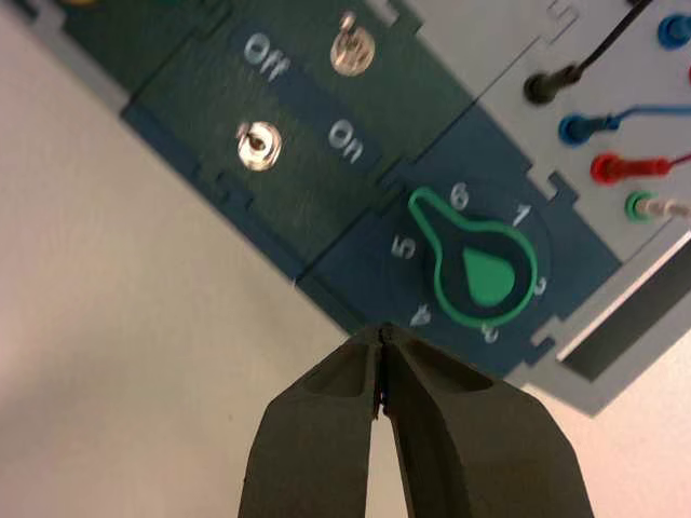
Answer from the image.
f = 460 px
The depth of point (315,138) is 18.9 centimetres.
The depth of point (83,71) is 18.3 centimetres.
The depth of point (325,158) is 19.1 centimetres.
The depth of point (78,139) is 27.0 centimetres.
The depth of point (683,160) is 19.5 centimetres.
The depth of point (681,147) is 19.6 centimetres.
